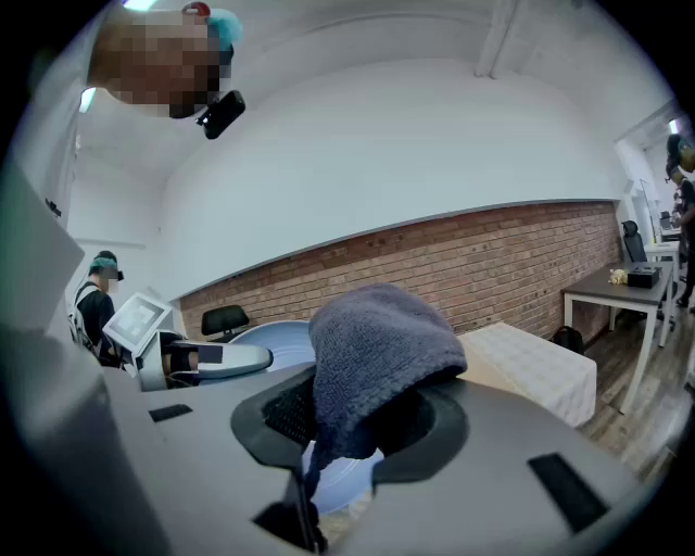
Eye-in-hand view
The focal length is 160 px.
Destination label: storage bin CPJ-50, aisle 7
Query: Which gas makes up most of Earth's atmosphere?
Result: Nitrogen
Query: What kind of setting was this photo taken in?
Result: An indoor office or workshop room
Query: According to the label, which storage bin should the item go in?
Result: CPJ-50
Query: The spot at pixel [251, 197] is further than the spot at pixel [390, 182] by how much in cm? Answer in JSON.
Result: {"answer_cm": 18.8}
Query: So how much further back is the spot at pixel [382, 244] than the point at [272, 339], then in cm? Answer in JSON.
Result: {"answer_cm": 84.8}
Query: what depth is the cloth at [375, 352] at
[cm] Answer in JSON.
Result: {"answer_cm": 7.0}
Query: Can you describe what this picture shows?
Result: A gripper holds a dark fuzzy cloth in a room with a white and brick wall, tables, and people wearing head-mounted gear.
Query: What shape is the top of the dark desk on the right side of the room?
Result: The desk's top is rectangular.
